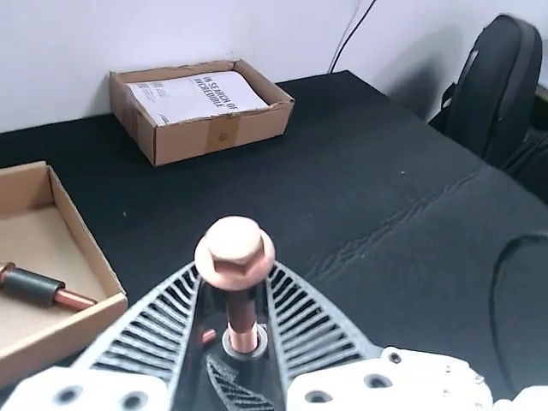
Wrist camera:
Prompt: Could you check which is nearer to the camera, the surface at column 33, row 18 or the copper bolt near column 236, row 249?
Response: The copper bolt near column 236, row 249 is the nearer one.

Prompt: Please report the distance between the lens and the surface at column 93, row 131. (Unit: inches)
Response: Around 19.0 in.

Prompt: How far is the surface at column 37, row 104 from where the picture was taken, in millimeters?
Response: 463 mm, roughly.

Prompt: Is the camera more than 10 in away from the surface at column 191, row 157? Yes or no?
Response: yes

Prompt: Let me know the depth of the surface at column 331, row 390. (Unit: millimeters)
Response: The depth is 72 mm.

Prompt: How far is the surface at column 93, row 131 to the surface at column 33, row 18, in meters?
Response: Roughly 0.133 m.

